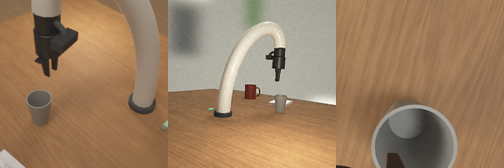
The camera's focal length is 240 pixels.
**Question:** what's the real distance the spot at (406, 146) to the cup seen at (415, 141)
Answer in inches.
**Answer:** 0.6 inches

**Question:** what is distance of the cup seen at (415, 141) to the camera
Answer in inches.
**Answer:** 11.3 inches

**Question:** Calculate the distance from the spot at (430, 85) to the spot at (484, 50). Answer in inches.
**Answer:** 3.1 inches

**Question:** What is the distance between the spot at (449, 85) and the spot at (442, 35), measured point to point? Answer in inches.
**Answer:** 2.4 inches

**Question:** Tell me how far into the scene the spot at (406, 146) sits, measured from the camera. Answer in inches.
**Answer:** 10.9 inches

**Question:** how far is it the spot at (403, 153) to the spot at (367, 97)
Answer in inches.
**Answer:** 3.2 inches

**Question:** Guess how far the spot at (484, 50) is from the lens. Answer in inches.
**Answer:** 11.9 inches

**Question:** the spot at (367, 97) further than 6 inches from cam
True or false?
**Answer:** True

